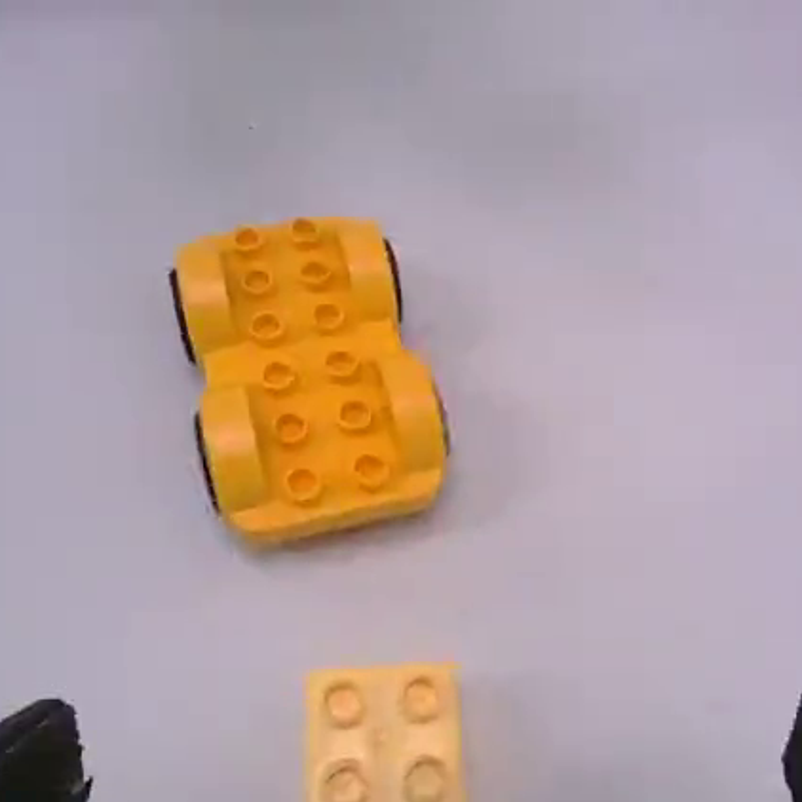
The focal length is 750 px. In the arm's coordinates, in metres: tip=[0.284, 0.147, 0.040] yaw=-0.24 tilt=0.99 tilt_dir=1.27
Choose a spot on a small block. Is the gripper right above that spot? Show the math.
Small block: pixel (390, 780)
Going straight down, the gripper lands at: (414, 793)
Gap right in the picture ≈ -0.005 m
Gap up in the picture ≈ 0.003 m
Picture right, in the arm's axes = (cos(yaw), sin(yaw)) = (cos(-0.24), sin(-0.24)) = (0.971, -0.238)
Picture up, in the arm's axes = (-sin(yaw), cos(yaw)) = (0.238, 0.971)
Move = gap right × picture right + gap up × picture up = -0.005 × (0.971, -0.238) + 0.003 × (0.238, 0.971) = (-0.004, 0.004) m
New position = tip + move = (0.284, 0.147) + (-0.004, 0.004) = (0.280, 0.151) m
Distance to move = √((-0.004)² + 0.004²) = 0.006 m
Lined up (within 0.02 m)? 0.006 < 0.02, so yes
